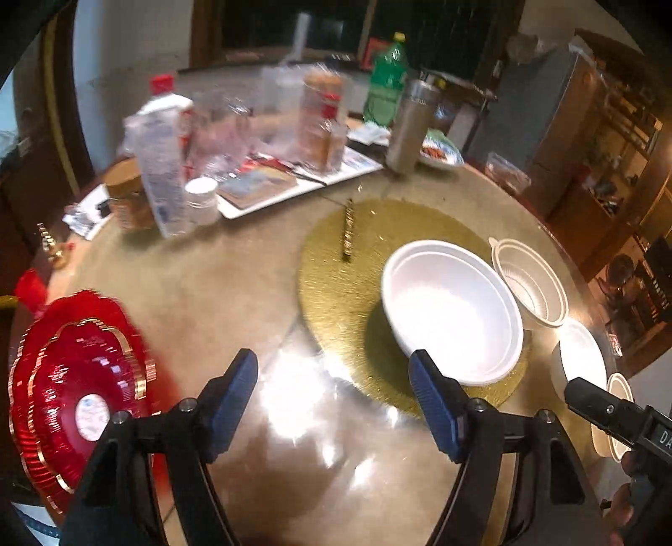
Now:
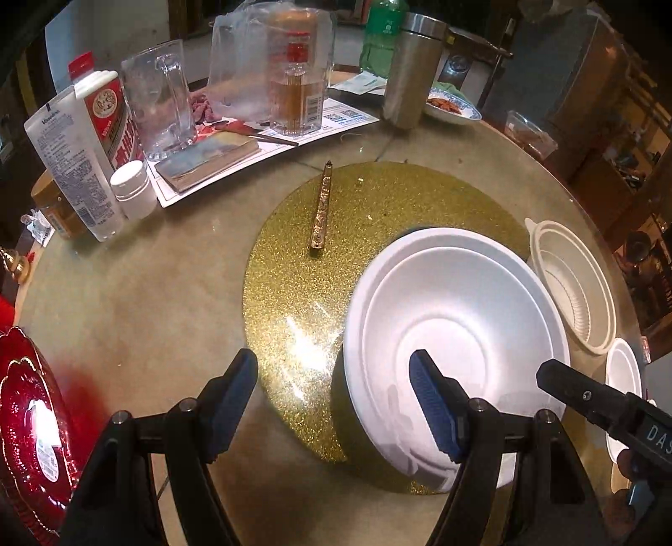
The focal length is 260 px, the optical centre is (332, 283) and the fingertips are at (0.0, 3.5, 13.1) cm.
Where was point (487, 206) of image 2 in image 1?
[466, 233]
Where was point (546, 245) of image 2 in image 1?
[508, 258]
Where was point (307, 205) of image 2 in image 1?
[337, 226]
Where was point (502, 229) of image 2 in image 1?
[475, 246]
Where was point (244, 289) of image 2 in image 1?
[298, 279]
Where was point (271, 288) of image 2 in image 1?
[317, 279]
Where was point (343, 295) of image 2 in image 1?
[368, 286]
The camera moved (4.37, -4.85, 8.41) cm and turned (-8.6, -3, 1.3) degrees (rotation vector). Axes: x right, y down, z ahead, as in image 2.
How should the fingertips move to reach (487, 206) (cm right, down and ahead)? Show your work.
Match in image 1: (466, 233)
Lens distortion: too large to triangulate
Depth ≈ 26.6 cm
Right of the camera ≈ 18.9 cm
Down from the camera ≈ -9.5 cm
Offset = (right, down, depth) - fingertips = (18.9, -9.5, 26.6) - (0.0, 3.5, 13.1) = (18.9, -13.0, 13.5) cm
Between the fingers? no
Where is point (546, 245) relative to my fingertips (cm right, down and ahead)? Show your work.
Match in image 1: (508, 258)
Lens distortion: too large to triangulate
Depth ≈ 20.3 cm
Right of the camera ≈ 22.6 cm
Down from the camera ≈ -4.1 cm
Offset = (right, down, depth) - fingertips = (22.6, -4.1, 20.3) - (0.0, 3.5, 13.1) = (22.6, -7.6, 7.2) cm
Between the fingers? no
